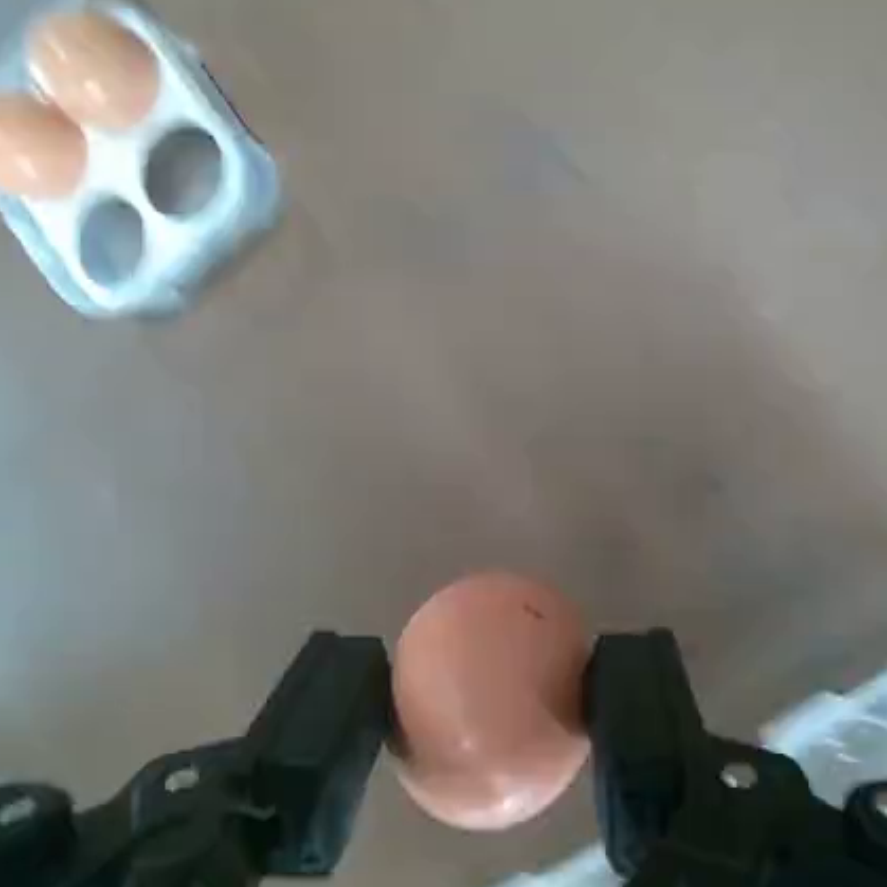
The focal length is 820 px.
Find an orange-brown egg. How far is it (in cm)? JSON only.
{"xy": [22, 145], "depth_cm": 32.1}
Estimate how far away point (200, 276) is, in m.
0.364
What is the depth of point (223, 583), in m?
0.385
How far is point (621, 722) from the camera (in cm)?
11.2
